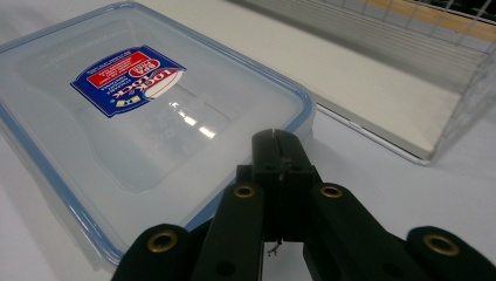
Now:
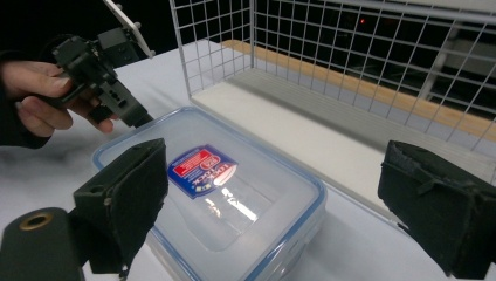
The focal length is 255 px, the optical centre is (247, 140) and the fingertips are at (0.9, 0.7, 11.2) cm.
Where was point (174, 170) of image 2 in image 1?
[89, 79]
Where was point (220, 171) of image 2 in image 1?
[157, 79]
